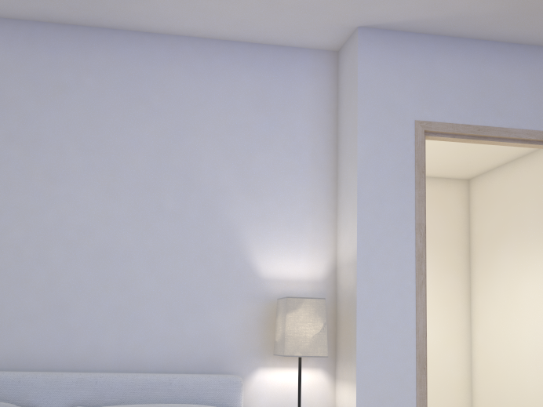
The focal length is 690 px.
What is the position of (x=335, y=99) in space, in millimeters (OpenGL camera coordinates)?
(331, 536, -3699)

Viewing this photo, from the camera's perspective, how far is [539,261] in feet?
17.8

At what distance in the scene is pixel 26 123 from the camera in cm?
331

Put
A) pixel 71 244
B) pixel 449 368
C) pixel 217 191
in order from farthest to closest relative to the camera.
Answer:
pixel 449 368 > pixel 217 191 > pixel 71 244

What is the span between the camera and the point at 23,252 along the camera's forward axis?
320 centimetres

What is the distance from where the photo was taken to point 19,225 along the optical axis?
3219 mm

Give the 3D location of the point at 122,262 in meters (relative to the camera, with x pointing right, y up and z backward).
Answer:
(-0.71, -0.28, -3.29)

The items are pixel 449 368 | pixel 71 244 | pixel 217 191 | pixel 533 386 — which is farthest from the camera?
pixel 449 368

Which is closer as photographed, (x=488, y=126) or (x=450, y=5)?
(x=450, y=5)

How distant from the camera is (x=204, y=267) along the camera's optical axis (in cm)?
338

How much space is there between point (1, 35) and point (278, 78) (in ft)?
4.53

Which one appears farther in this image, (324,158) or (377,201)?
(324,158)

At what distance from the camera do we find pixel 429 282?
20.7ft

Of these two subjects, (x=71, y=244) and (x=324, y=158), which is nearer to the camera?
(x=71, y=244)

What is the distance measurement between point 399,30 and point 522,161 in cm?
270

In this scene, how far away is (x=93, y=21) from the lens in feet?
11.2

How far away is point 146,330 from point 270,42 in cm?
159

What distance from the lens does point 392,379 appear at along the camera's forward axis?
3.18 metres

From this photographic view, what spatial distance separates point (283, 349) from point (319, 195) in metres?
0.86

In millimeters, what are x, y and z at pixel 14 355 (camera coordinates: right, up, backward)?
(-1183, -699, -3105)

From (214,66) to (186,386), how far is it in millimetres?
1604

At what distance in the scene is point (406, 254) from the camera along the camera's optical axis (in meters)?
3.31

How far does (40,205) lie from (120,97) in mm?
660
